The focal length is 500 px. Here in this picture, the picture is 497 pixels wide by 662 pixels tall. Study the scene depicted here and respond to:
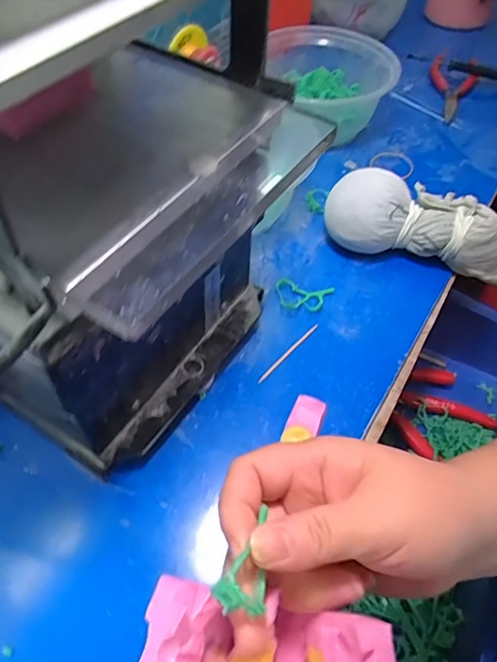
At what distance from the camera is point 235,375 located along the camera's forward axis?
31.6cm

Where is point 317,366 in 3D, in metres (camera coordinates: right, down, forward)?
(0.045, 0.023, 0.323)

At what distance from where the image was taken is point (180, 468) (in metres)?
0.279

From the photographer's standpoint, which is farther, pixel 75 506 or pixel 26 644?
pixel 75 506

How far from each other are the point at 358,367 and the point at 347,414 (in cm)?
3.6

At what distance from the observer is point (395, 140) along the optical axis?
47.5 cm

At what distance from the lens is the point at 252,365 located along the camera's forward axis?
1.055 ft

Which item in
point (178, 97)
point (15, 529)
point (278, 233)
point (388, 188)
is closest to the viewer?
point (178, 97)

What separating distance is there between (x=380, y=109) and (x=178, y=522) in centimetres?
45.2

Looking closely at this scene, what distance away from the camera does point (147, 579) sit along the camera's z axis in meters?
0.249

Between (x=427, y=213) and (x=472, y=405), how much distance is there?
21.0 cm

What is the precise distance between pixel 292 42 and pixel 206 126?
34.2cm

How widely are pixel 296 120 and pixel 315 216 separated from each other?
190 millimetres

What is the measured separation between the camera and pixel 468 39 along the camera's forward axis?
1.913ft

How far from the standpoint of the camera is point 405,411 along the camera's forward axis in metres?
0.455

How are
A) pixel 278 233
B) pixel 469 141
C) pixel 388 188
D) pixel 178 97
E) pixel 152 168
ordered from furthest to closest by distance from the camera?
pixel 469 141, pixel 278 233, pixel 388 188, pixel 178 97, pixel 152 168

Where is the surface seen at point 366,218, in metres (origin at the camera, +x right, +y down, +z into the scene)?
(0.082, -0.078, 0.349)

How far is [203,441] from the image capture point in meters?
0.289

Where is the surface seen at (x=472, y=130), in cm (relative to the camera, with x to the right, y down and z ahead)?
(21.9, -19.6, 49.0)

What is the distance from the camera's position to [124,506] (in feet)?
0.874

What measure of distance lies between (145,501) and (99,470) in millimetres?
30

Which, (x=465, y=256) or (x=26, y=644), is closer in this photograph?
(x=26, y=644)

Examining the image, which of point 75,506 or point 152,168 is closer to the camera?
point 152,168
